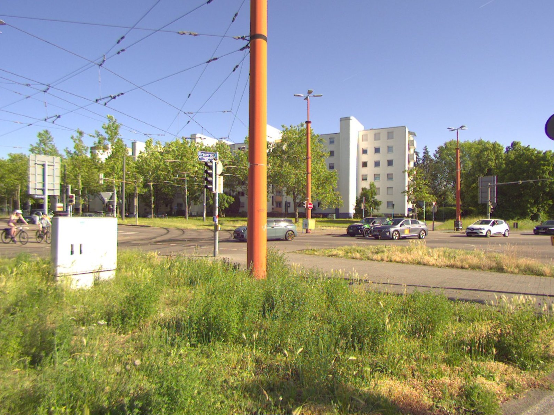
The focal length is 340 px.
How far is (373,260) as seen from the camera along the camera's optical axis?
429 inches

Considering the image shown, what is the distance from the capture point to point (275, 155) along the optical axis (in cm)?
5877

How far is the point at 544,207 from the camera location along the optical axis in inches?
2557

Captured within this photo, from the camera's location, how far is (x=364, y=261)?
35.5ft

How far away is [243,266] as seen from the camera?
8055mm

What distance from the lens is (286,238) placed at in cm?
2212

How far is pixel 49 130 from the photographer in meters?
55.9

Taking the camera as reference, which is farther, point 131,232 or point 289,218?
point 289,218

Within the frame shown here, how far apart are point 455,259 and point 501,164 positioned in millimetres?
60840

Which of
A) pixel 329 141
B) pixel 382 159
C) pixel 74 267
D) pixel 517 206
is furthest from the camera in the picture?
pixel 329 141

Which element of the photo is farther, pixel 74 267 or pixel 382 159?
pixel 382 159

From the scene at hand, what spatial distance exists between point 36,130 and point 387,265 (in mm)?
62704

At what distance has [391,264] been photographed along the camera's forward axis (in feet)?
33.6

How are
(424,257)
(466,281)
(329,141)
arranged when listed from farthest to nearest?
(329,141) → (424,257) → (466,281)

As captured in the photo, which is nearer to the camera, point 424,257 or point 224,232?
point 424,257

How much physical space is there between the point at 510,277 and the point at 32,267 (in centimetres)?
1033

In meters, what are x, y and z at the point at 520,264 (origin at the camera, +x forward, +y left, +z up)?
(9.64, -6.88, -1.55)

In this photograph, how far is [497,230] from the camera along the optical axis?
28.6 metres

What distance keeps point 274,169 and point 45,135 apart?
37.6 meters

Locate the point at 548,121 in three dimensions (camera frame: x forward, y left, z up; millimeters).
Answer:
(6853, -5438, 1654)

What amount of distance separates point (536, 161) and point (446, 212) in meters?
16.1

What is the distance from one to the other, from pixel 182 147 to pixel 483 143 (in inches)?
2548

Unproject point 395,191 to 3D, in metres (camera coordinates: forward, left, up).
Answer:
(70.16, -24.28, 3.14)
